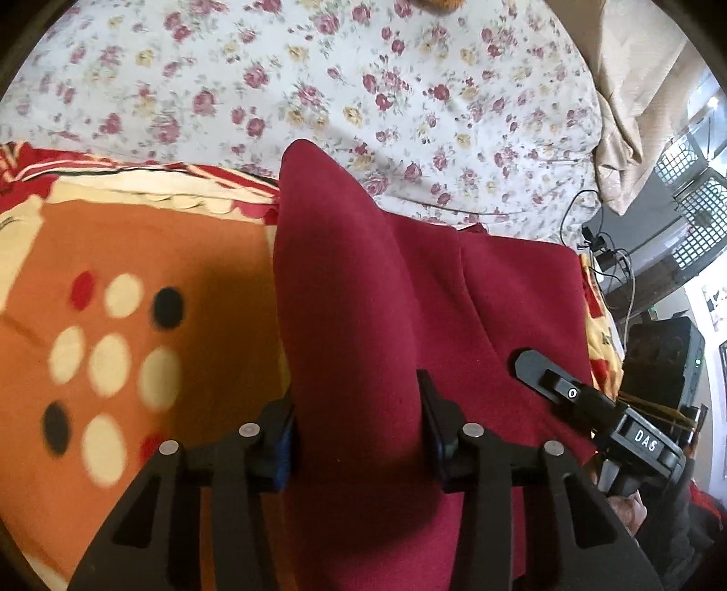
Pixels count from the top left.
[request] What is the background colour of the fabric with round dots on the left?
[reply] The fabric behind the dots is orange.
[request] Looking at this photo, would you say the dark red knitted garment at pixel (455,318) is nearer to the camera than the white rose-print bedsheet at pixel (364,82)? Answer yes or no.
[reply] Yes
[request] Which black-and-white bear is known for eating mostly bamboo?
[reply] The giant panda
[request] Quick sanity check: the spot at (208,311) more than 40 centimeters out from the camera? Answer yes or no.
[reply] No
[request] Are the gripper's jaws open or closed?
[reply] The gripper is open, with its jaws apart on either side of some cloth.
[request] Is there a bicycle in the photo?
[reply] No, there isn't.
